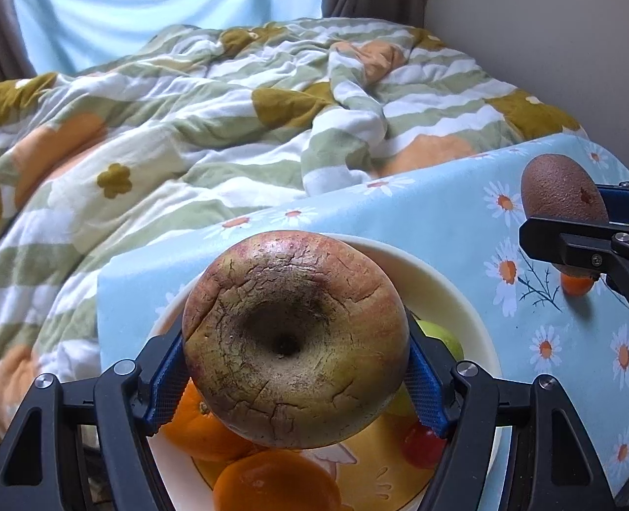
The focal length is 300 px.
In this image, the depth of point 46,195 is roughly 38.8 cm.
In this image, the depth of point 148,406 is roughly 6.3 cm.
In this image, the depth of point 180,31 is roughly 76.4 cm.
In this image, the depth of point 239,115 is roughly 52.2 cm.
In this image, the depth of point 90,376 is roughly 30.0 cm.
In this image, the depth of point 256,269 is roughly 7.9 cm.
